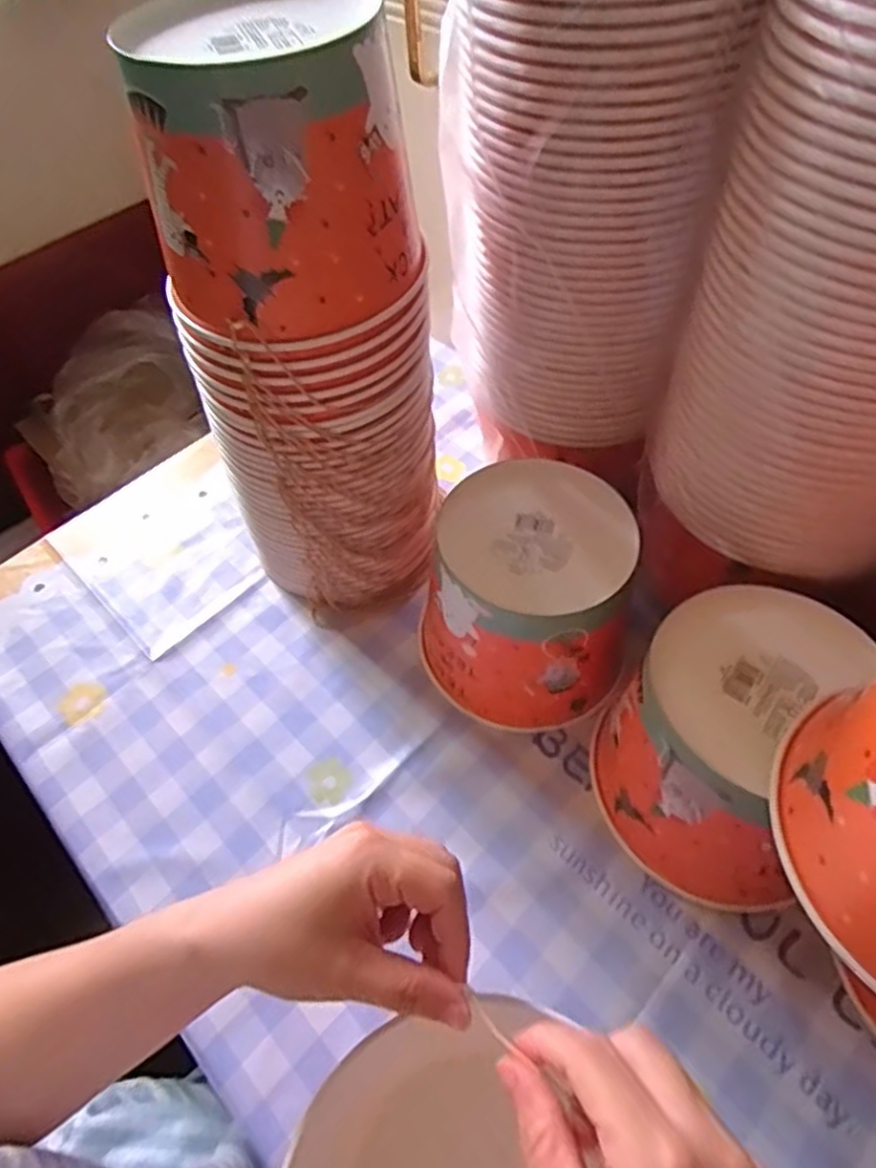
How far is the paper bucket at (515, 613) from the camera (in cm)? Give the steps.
Edges: (529, 460), (529, 734)
Physical size ≈ 19.6 cm
Size in pixels = 734 − 460 = 274 px
Focal length ≈ 700 px
Depth = focal length × physical size / size in pixels = 700 × 19.6 / 274 = 50.1 cm
